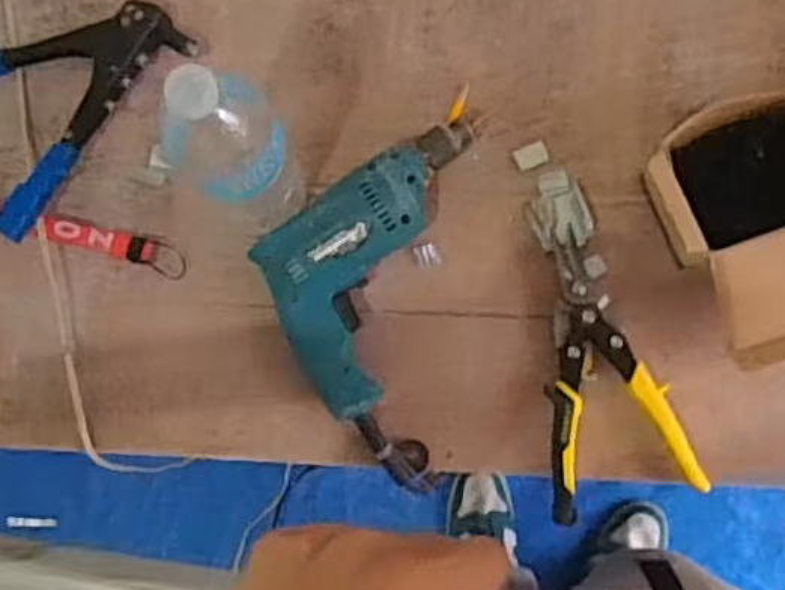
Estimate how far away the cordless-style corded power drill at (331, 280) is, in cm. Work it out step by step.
Edge pixels: (459, 100), (407, 489)
True size ~ 33.3 cm
Apparent size = sqrt((459 - 407)**2 + (489 - 100)**2) = 392 px
Focal length ~ 850 px
Distance from the camera = focal length * true size / apparent size = 850 * 33.3 / 392 = 72.2 cm
